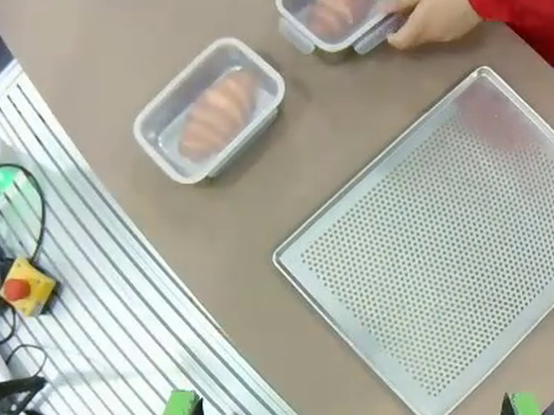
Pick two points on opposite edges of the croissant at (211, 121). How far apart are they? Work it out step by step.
Real size ~ 14.8 cm
Opposite edges: (180, 153), (255, 78)
Size in the image = sqrt((255 - 180)**2 + (153 - 78)**2) = 106 px
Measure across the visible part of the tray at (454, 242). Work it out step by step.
Real size ~ 30.8 cm
Opposite edges: (376, 159), (534, 326)
Size in the image = sqrt((534 - 376)**2 + (326 - 159)**2) = 230 px
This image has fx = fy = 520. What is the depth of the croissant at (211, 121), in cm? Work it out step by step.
Depth = focal length * real size / size in the image = 520 * 14.8 / 106 = 72.6 cm
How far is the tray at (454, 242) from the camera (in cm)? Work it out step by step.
Depth = focal length * real size / size in the image = 520 * 30.8 / 230 = 69.6 cm
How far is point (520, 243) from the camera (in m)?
0.683
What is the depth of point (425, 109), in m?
0.705
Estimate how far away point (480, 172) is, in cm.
69.3
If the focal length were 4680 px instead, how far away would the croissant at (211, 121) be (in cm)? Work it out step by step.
Depth = focal length * real size / size in the image = 4680 * 14.8 / 106 = 653.4 cm
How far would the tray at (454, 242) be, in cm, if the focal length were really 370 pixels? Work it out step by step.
Depth = focal length * real size / size in the image = 370 * 30.8 / 230 = 49.5 cm
